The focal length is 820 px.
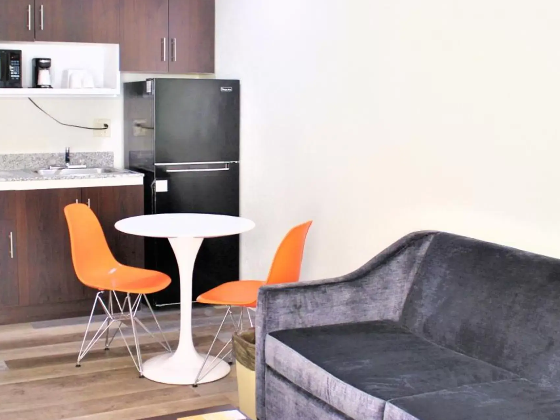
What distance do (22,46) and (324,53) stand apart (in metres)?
2.35

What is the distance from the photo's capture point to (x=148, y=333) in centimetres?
536

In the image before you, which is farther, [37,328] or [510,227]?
[37,328]

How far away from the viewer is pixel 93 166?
630 centimetres

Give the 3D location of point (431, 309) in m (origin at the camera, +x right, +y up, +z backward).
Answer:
(0.67, -0.44, -3.66)

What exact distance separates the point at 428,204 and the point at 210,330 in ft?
6.59

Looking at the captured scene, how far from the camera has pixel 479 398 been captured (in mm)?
2861

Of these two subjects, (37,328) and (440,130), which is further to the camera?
(37,328)

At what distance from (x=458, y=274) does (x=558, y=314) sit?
0.59 meters

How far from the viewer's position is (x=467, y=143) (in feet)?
12.5

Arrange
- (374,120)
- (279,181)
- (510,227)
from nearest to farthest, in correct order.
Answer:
(510,227)
(374,120)
(279,181)

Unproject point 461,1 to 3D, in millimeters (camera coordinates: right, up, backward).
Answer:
(836, 963, -3813)

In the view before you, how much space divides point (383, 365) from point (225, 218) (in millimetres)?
1961

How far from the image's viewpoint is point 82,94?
604cm

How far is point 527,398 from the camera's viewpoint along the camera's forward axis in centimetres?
288

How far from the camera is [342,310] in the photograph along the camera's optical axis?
3.81 meters

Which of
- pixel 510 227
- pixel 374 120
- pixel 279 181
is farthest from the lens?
pixel 279 181

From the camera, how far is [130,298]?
19.7 ft

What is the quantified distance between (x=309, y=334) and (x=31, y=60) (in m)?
3.39

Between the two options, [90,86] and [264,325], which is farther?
[90,86]

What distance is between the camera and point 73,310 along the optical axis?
5735mm

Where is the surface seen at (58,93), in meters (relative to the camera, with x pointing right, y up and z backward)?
(-1.58, 0.83, -5.85)

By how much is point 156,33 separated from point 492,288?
3.57 metres
